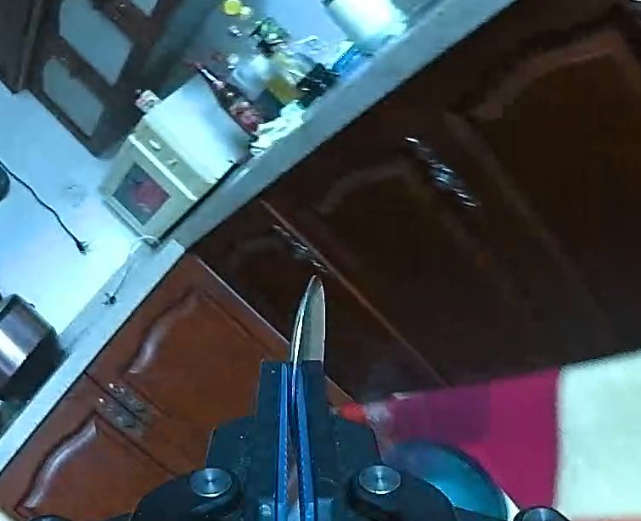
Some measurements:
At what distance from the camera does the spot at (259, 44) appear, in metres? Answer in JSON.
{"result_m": 1.011}
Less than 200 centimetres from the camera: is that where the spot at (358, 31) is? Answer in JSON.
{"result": true}
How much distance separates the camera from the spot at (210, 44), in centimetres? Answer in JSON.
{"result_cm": 152.5}
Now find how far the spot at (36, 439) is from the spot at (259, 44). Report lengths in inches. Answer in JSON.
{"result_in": 39.3}
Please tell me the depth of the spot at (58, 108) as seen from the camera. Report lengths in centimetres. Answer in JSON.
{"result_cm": 169.0}
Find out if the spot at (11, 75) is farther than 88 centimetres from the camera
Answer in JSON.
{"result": true}
